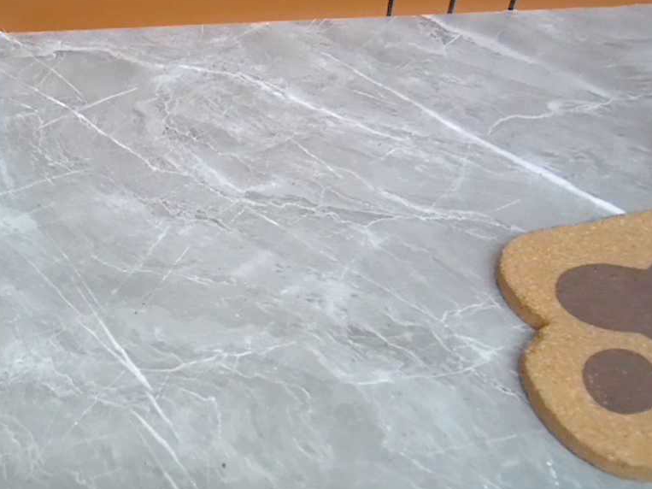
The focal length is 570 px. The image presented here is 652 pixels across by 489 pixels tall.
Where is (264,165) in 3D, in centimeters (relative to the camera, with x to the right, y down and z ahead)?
(-3.2, -3.7, 29.7)

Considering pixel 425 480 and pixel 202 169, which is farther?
pixel 202 169

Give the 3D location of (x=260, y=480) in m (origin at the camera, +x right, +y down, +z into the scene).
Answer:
(-0.021, 0.070, 0.181)

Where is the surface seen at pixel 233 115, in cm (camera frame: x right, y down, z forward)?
(-5.3, -6.7, 32.8)

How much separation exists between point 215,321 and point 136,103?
16.9 centimetres

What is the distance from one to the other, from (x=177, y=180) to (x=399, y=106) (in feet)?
0.411

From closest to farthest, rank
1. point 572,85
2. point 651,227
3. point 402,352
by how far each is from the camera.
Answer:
point 402,352, point 651,227, point 572,85

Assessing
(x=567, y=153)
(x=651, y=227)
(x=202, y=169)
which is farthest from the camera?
(x=567, y=153)

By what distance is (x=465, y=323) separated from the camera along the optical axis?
23.7cm

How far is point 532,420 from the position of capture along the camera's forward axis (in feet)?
0.691

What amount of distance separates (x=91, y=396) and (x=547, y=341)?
15.5 cm

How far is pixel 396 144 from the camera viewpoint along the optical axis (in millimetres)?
314

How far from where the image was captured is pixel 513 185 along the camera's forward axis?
0.969ft

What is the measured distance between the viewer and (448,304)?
0.795ft

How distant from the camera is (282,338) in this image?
0.728 ft

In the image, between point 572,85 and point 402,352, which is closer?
point 402,352

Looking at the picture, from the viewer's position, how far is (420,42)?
0.390 meters

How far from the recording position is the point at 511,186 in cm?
29.5

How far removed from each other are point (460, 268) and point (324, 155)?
8.7 centimetres

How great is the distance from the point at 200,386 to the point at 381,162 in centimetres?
14.6

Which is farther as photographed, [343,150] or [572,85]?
[572,85]

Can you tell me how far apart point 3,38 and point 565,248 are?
376 mm

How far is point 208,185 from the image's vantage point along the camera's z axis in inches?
11.18
